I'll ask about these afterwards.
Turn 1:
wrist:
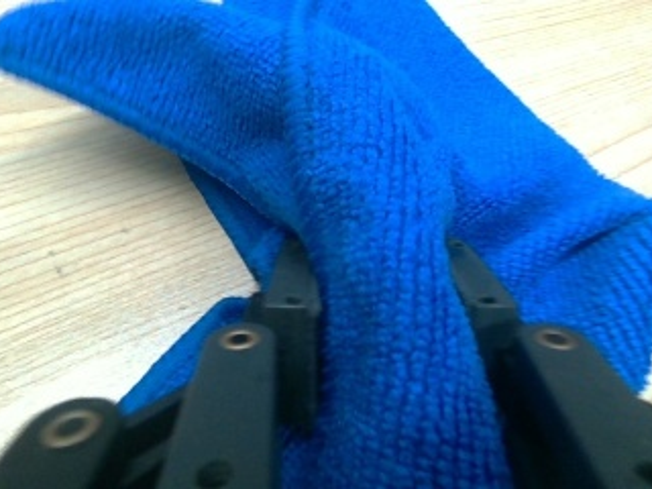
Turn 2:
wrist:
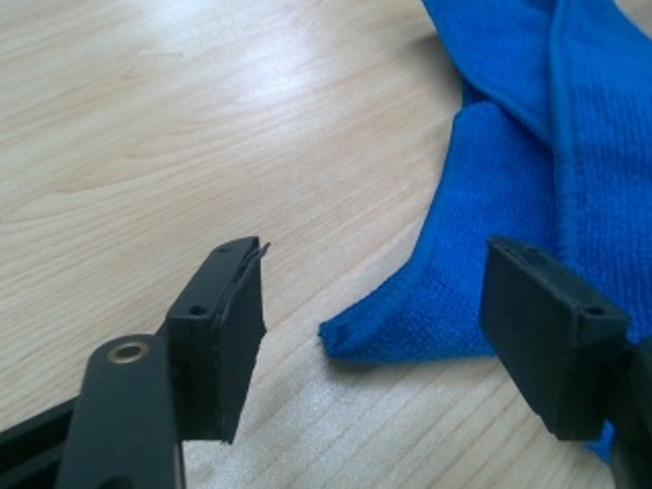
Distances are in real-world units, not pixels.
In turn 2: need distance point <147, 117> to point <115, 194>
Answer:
About 4.6 cm, straight-line.
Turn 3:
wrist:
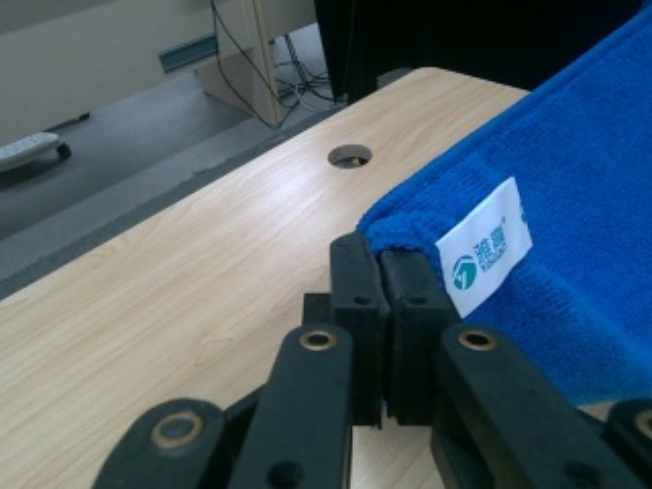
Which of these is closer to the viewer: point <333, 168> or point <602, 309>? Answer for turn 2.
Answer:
Pretty sure it's point <602, 309>.
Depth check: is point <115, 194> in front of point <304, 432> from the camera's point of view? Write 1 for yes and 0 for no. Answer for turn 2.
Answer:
0
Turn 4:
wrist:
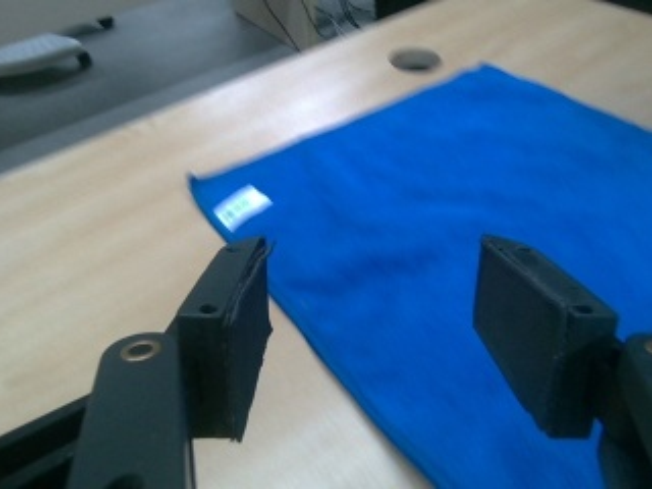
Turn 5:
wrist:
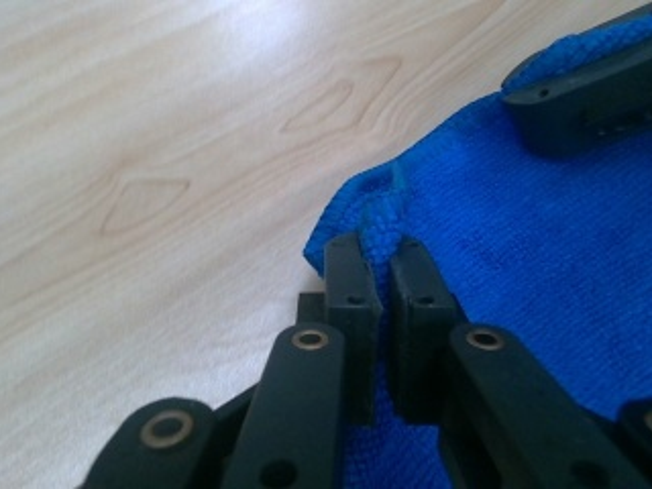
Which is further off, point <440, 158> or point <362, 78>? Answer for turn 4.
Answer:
I think point <362, 78>.
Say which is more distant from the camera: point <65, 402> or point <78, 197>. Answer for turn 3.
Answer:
Point <78, 197>, by depth.
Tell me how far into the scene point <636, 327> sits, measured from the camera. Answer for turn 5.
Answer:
Roughly 10.5 cm from the viewpoint.
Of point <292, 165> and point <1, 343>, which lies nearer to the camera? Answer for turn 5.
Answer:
Pretty sure it's point <1, 343>.
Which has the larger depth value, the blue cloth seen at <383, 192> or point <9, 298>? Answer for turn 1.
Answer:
Point <9, 298> sits farther back.
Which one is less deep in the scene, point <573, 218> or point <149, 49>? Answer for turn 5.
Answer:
The nearer one is point <573, 218>.
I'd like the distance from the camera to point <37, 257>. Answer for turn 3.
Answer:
Estimated at 132.2 cm.
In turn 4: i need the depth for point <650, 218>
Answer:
About 27.1 cm from the camera.
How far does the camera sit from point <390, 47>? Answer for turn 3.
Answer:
Depth: 149.9 cm.
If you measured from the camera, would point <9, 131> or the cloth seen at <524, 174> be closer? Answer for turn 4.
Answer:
The cloth seen at <524, 174> is closer.
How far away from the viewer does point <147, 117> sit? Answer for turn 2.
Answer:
19.9 cm or so.
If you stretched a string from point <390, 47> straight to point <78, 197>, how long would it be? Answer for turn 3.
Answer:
Looks like 119.3 cm.
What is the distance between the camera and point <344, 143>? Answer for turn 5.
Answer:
15.9 cm.
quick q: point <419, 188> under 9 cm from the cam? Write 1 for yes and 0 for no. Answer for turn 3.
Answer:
0
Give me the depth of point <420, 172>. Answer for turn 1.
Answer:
Depth: 8.5 cm.
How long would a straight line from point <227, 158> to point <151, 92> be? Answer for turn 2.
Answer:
approx 6.0 cm
